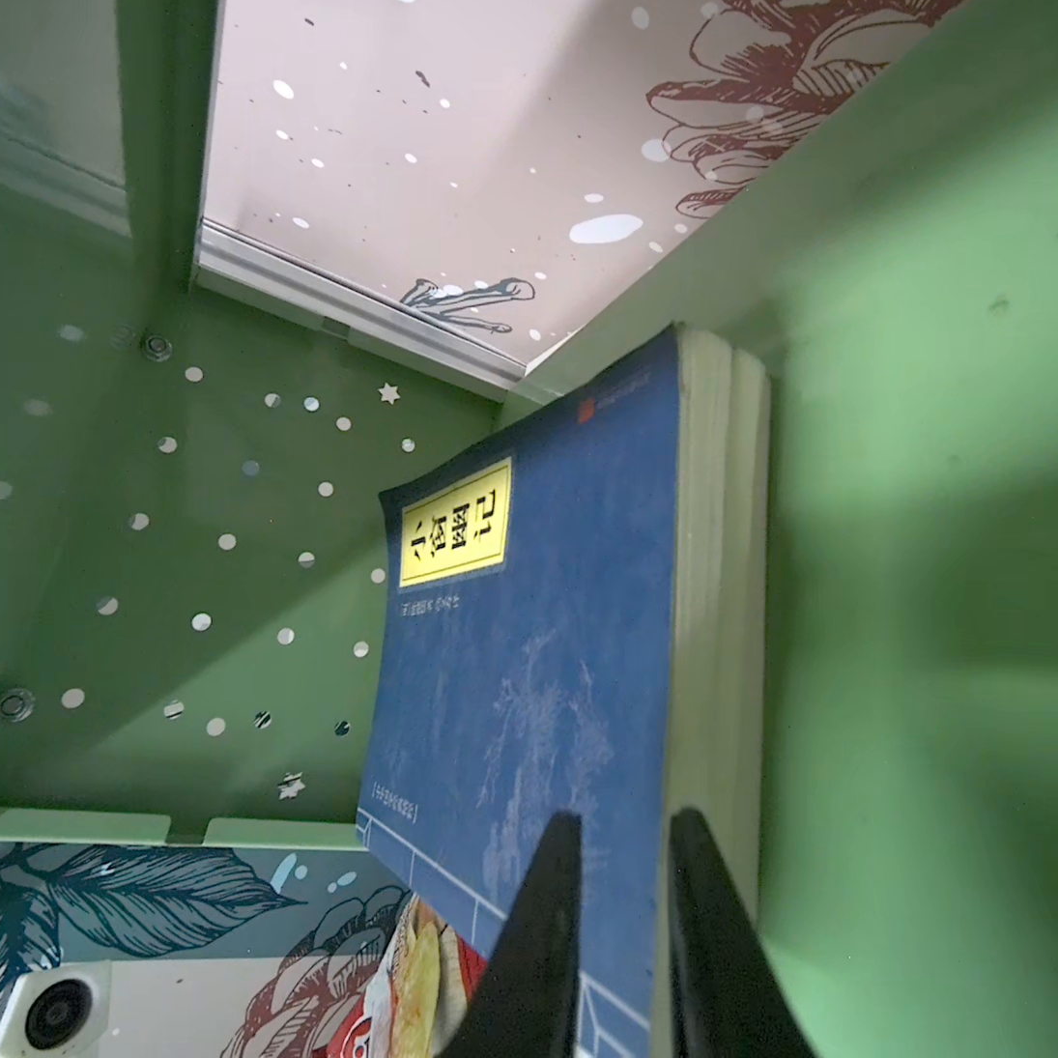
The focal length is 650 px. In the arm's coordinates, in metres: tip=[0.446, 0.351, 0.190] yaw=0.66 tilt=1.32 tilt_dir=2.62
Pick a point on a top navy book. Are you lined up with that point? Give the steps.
Top navy book: pixel (532, 653)
Going straight down, the gripper lands at: (833, 866)
Gap right in the picture ≈ -0.053 m
Gap up in the picture ≈ 0.046 m
Picture right, in the arm's axes = (cos(yaw), sin(yaw)) = (cos(0.66), sin(0.66)) = (0.790, 0.613)
Picture up, in the arm's axes = (-sin(yaw), cos(yaw)) = (-0.613, 0.790)
Move = gap right × picture right + gap up × picture up = -0.053 × (0.790, 0.613) + 0.046 × (-0.613, 0.790) = (-0.070, 0.004) m
New position = tip + move = (0.446, 0.351) + (-0.070, 0.004) = (0.376, 0.355) m
Length of the move = √((-0.070)² + 0.004²) = 0.070 m
Lined up (within 0.02 m)? 0.070 ≥ 0.02, so no
